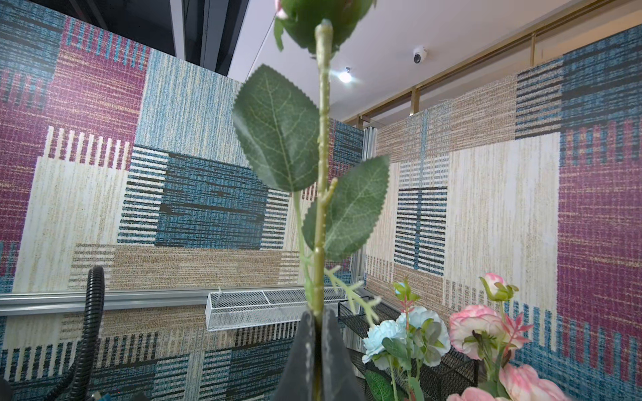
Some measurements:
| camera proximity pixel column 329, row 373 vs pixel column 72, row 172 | pixel column 329, row 373 |
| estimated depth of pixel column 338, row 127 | 791 mm |
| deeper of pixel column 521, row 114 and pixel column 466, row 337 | pixel column 521, row 114 |
